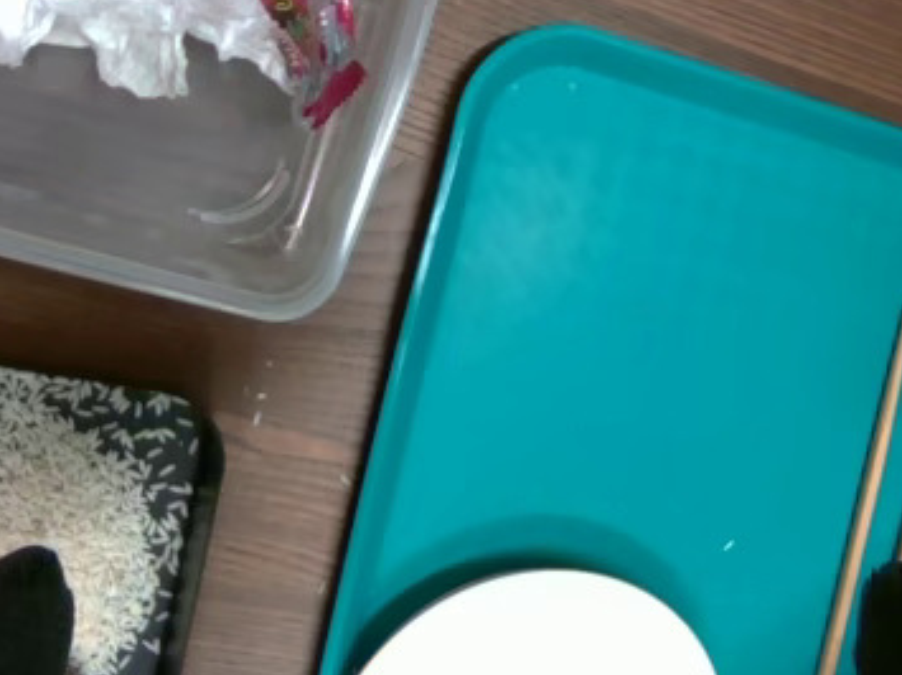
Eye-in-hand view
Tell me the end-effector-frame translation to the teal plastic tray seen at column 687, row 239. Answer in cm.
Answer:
10.0 cm to the right / 6.7 cm down / 27.9 cm forward
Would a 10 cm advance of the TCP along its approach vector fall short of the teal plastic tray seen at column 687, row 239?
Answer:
yes
